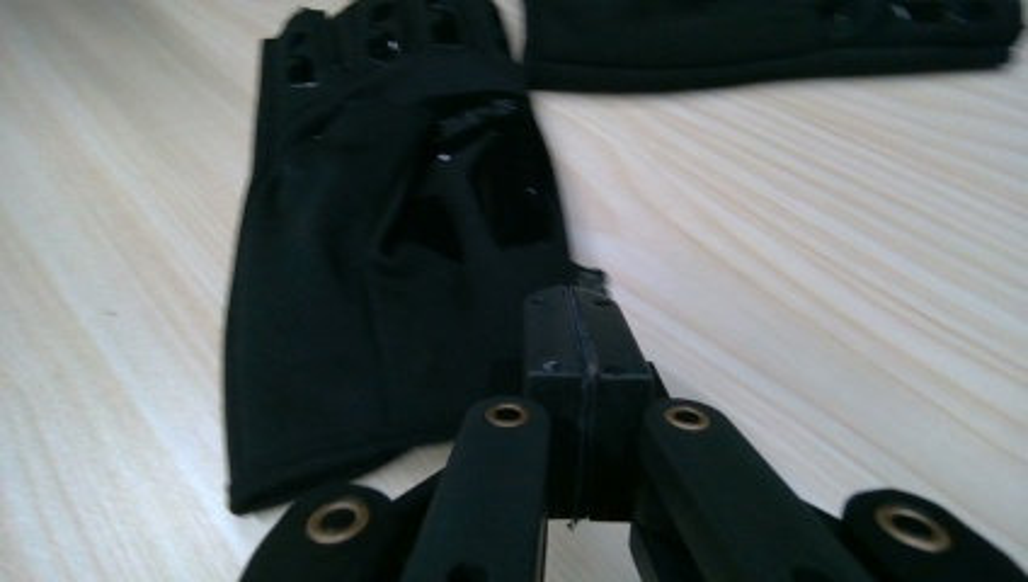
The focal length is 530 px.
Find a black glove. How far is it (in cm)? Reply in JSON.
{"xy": [401, 231], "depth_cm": 15.5}
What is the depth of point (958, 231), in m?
0.16
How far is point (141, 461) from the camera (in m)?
0.14
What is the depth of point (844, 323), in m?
0.14
